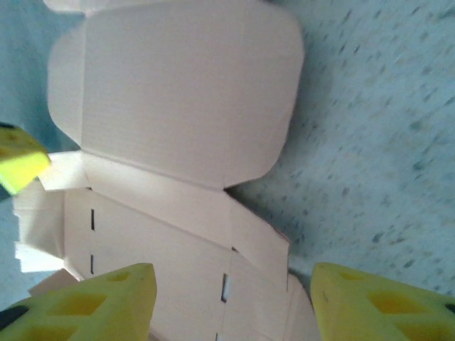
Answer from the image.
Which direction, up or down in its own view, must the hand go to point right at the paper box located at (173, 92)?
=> up
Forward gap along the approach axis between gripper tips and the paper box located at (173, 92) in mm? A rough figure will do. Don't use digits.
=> one hundred one millimetres
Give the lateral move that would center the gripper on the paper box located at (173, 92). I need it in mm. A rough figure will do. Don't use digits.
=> left thirty-five millimetres
